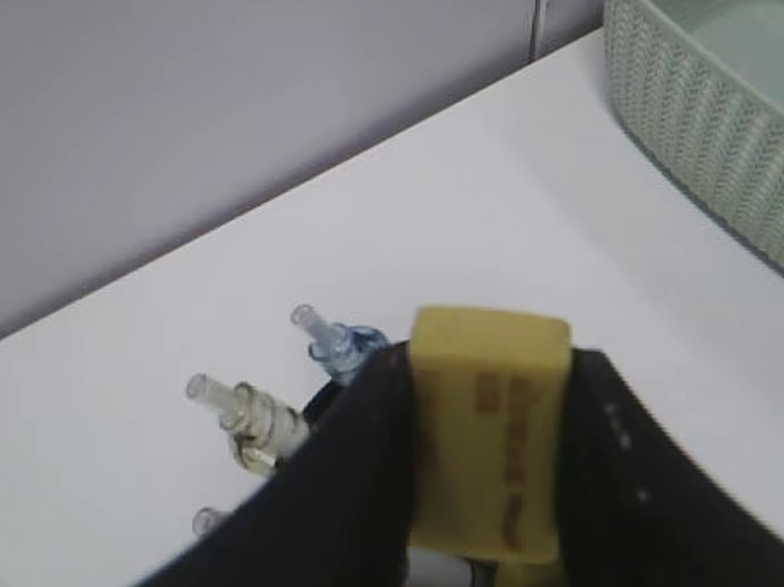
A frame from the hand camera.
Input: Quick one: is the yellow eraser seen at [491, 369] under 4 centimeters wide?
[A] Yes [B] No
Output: A
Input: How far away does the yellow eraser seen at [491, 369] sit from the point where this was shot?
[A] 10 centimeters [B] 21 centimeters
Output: A
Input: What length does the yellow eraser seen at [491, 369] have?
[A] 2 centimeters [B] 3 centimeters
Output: B
